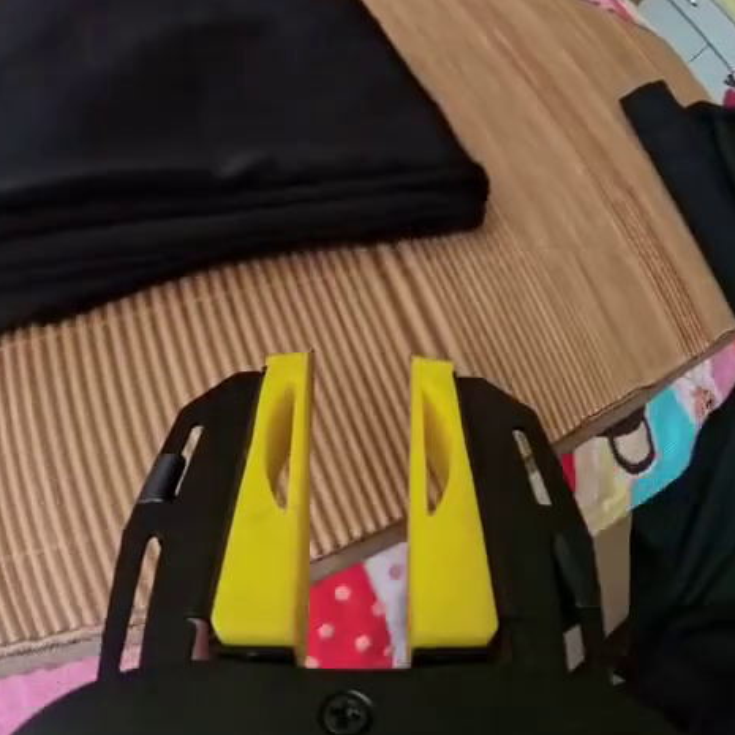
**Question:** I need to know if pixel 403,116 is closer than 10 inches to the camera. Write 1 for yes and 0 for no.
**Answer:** 0

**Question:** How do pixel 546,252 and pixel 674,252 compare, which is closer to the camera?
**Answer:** pixel 546,252

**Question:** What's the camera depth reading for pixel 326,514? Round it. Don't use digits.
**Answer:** ten inches

